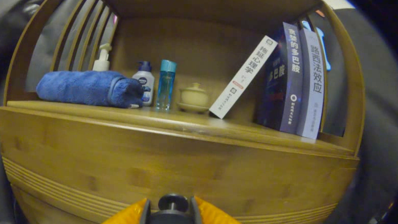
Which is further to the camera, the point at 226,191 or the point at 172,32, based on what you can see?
the point at 172,32

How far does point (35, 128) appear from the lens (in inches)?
4.72

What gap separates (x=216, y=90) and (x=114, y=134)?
0.398m

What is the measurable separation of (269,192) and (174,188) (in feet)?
0.327

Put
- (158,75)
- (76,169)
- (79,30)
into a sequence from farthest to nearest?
(158,75), (79,30), (76,169)

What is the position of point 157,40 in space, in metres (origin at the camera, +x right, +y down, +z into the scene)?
(-0.120, -0.268, 0.479)

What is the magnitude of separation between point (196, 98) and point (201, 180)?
26.6 centimetres

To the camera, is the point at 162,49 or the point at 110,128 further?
the point at 162,49

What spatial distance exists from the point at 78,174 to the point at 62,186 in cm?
3.5

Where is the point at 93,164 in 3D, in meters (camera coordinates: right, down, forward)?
(-0.099, 0.054, 0.128)

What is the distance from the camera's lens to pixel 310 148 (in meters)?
0.155

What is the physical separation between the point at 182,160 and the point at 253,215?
111 mm

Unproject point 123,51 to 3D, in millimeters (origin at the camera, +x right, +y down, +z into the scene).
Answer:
(-228, -234, 468)

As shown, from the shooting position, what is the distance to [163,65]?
390mm

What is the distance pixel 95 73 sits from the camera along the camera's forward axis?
206 millimetres

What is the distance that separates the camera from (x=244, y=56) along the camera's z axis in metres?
0.505

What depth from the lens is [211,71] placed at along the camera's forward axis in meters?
0.495

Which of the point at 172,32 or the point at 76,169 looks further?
the point at 172,32

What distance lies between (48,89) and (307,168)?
370 mm

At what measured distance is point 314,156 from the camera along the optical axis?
0.503 feet

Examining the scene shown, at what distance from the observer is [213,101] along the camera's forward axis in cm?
49.4

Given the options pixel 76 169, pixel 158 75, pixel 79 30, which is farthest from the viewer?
pixel 158 75

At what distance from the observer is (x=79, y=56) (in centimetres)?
31.7
